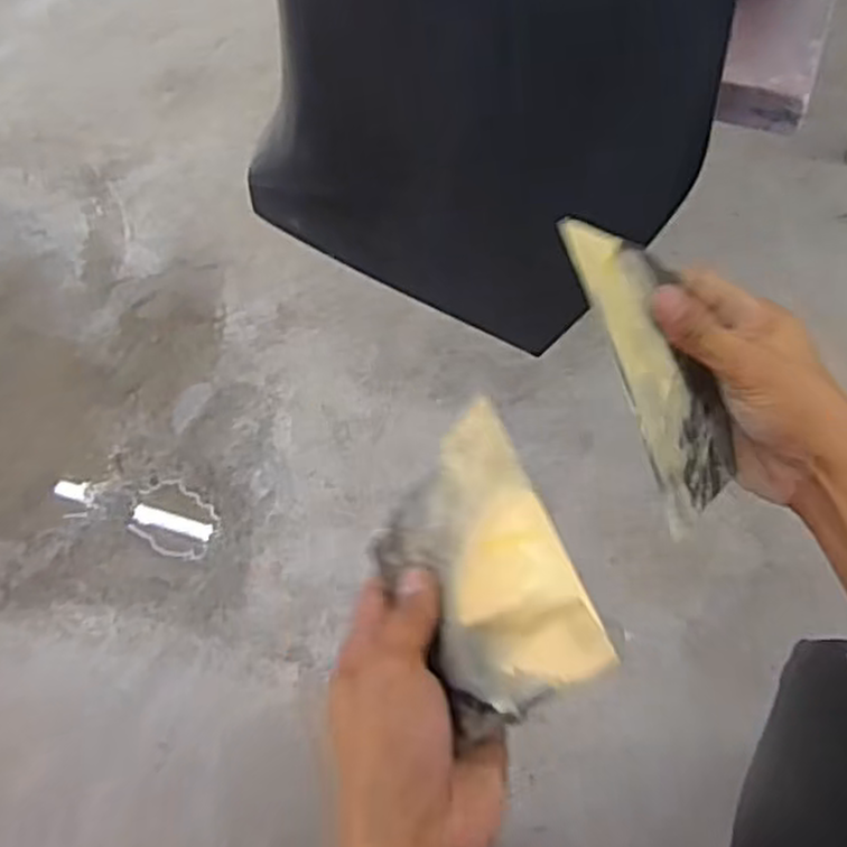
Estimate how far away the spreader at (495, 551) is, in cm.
37.3
